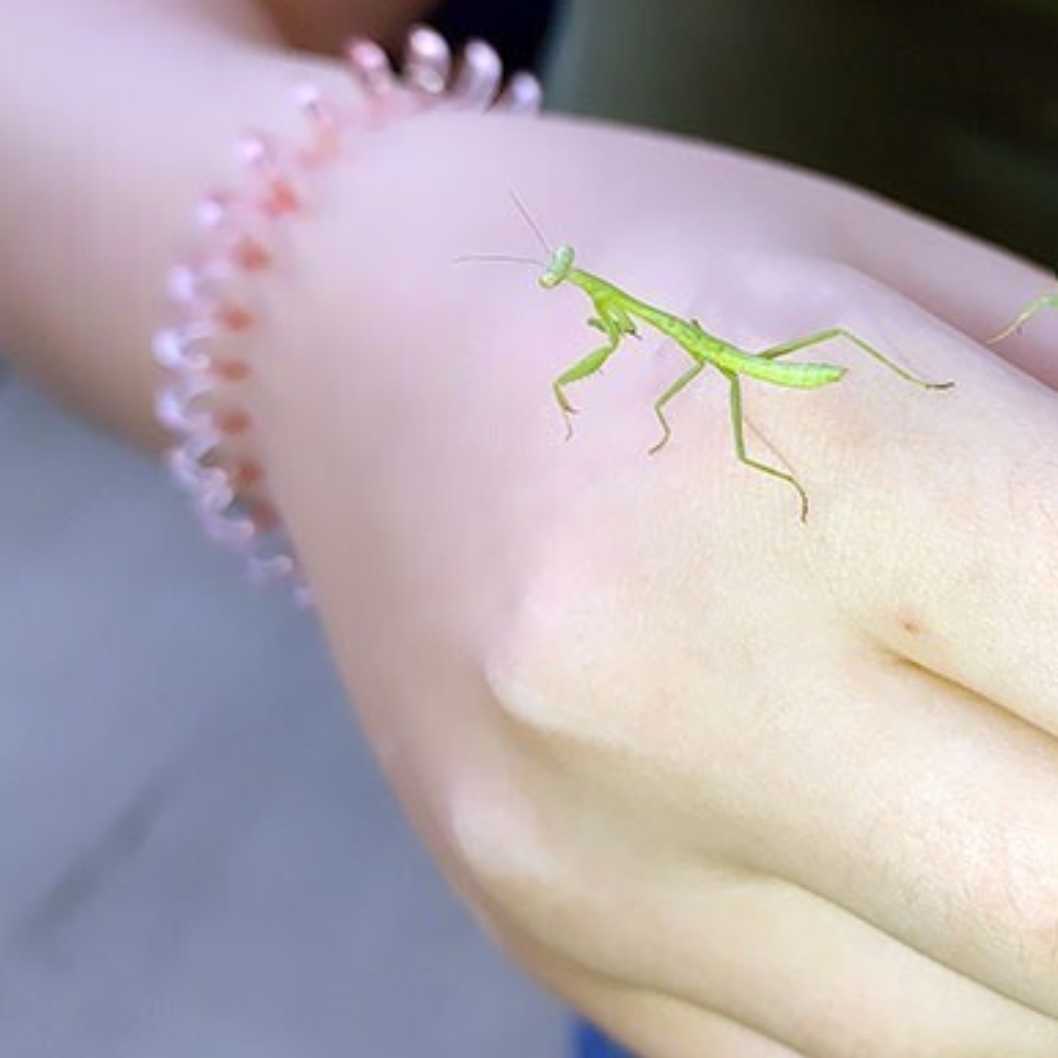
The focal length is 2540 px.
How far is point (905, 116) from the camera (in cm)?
36.8
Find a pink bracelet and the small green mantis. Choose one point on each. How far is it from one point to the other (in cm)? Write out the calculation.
Pink bracelet: at (245, 259), depth ≈ 25.6 cm
Small green mantis: at (699, 350), depth ≈ 22.1 cm
Gap in the image plane ≈ 4.8 cm
Depth gap = 25.6 - 22.1 = 3.5 cm
Total distance = √(gap in the image plane² + depth gap²) = √(4.8² + 3.5²) = 5.9 cm
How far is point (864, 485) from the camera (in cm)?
21.3
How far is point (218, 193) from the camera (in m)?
0.259
